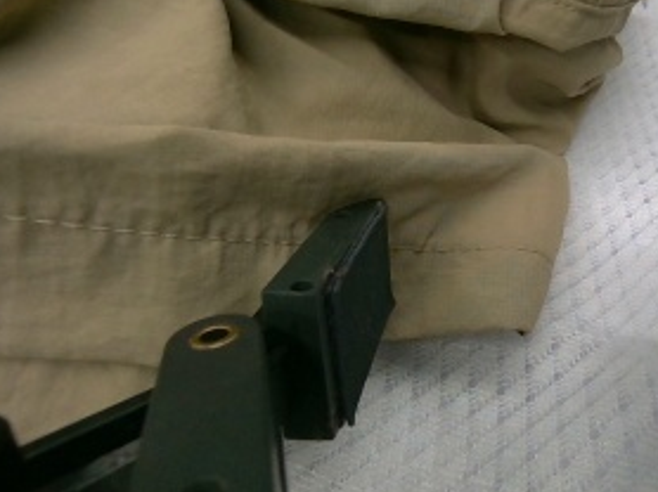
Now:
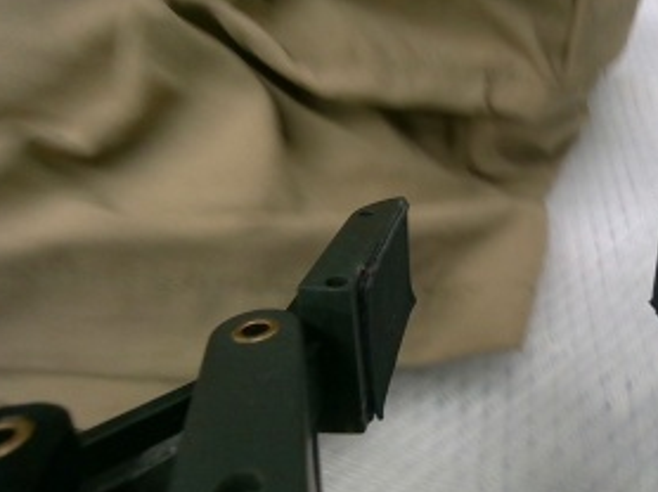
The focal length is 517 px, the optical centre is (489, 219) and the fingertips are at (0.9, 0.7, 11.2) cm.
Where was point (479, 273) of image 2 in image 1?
[482, 234]
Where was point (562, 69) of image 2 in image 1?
out of view
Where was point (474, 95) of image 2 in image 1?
[484, 8]
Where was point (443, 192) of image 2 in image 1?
[441, 132]
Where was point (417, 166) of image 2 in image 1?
[410, 100]
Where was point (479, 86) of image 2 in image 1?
out of view
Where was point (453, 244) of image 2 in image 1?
[452, 195]
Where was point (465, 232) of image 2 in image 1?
[466, 183]
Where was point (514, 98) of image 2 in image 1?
[536, 13]
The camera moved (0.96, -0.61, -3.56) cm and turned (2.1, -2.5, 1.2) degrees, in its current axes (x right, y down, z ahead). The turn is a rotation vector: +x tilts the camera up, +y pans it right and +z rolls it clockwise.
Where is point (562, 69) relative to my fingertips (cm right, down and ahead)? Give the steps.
Match in image 1: out of view, so can't triangulate
Estimated depth ≈ 17.1 cm
Right of the camera = (x - centre x) * depth / focal length = (562 - 489) * 17.1 / 517 = 2.4 cm
Down from the camera = (y - centre y) * depth / focal length = (69 - 219) * 17.1 / 517 = -5.0 cm
From the fingertips = (right, down, depth) - fingertips = (2.4, -5.0, 17.1) - (0.9, 0.7, 11.2) = (1.5, -5.7, 5.9) cm
Between the fingers? no
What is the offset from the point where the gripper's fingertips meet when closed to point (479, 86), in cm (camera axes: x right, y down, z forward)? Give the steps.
Match in image 1: out of view, so can't triangulate
Estimated depth ≈ 16.7 cm
Right of the camera = (x - centre x) * depth / focal length = (479 - 489) * 16.7 / 517 = -0.3 cm
Down from the camera = (y - centre y) * depth / focal length = (86 - 219) * 16.7 / 517 = -4.3 cm
From the fingertips = (right, down, depth) - fingertips = (-0.3, -4.3, 16.7) - (0.9, 0.7, 11.2) = (-1.2, -5.0, 5.5) cm
Between the fingers? no
